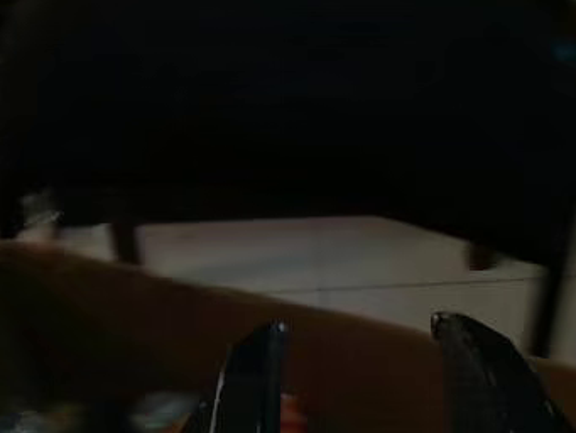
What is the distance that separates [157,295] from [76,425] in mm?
91

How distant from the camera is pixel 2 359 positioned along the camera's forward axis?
0.49 metres

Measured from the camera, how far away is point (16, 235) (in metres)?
0.54

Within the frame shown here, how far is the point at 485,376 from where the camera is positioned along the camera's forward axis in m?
0.09

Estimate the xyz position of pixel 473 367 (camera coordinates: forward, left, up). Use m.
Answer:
(0.091, -0.024, -0.020)

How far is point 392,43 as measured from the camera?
45.1 cm

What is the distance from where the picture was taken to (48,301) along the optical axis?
0.48 m

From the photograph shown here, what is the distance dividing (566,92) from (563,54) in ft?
0.08

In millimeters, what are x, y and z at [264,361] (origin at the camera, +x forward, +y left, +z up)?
(92, 3, -19)

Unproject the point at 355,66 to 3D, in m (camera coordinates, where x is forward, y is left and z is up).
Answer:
(0.458, -0.044, 0.097)

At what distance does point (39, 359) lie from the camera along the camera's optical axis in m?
0.51

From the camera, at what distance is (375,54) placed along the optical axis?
455 mm

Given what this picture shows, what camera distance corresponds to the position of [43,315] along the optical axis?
0.49m

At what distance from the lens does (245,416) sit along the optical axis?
8.1cm

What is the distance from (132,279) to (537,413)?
38.7 cm

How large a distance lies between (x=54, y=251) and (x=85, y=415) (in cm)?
10.6
